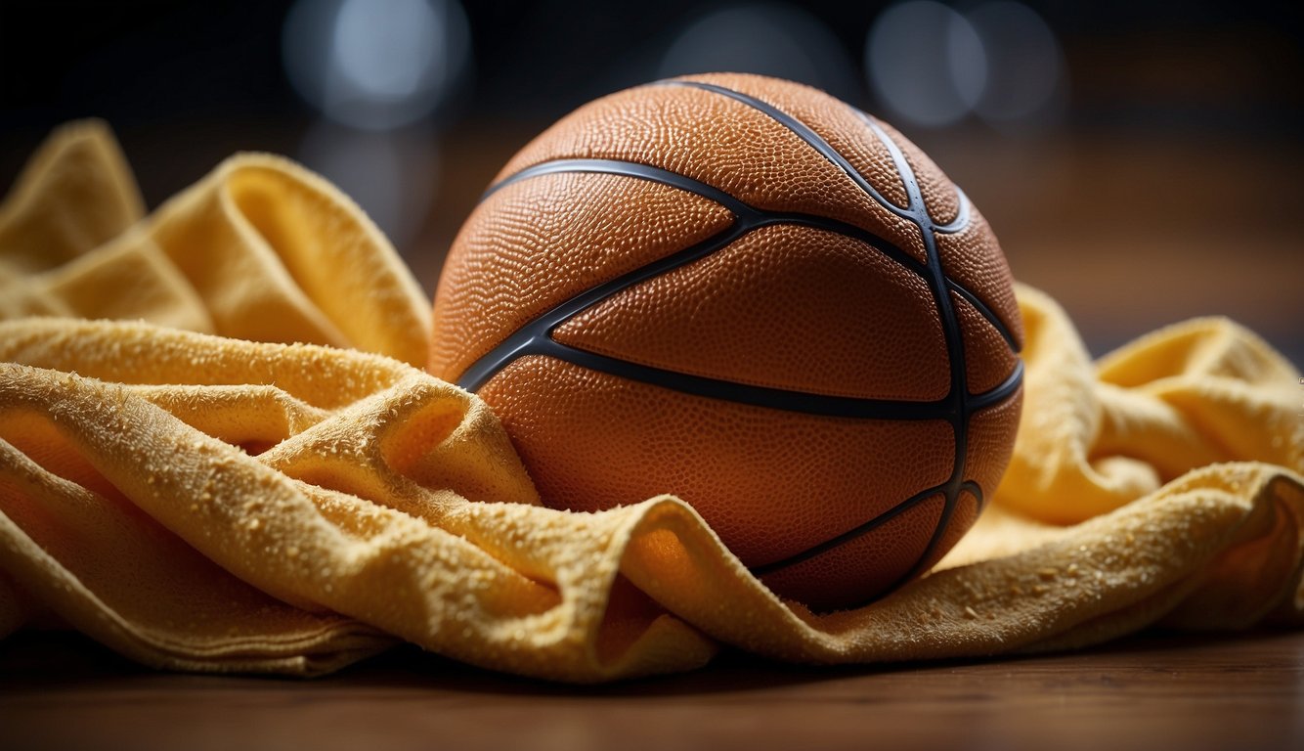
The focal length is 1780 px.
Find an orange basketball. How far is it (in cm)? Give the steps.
Pixel: (744, 331)
Endpoints: (483, 205), (1010, 450)
Size in pixels = √((1010 - 483)² + (450 - 205)²) = 581 px
Real size ≈ 23.4 cm
Depth = focal length · real size / size in pixels = 1780 · 23.4 / 581 = 71.7 cm
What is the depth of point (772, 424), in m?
0.697
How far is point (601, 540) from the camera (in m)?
0.648
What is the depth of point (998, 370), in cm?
74.5
